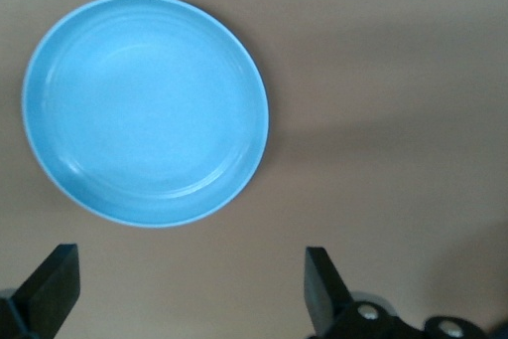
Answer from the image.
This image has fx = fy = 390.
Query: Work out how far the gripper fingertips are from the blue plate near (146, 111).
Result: 0.182 m.
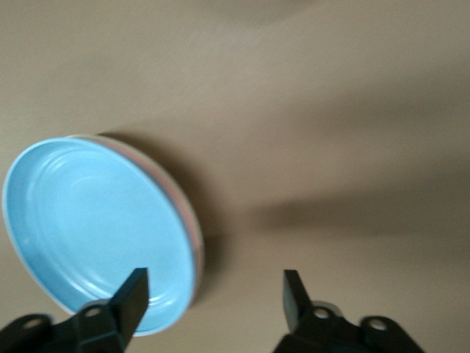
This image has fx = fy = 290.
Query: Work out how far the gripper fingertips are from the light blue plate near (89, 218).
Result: 0.169 m.
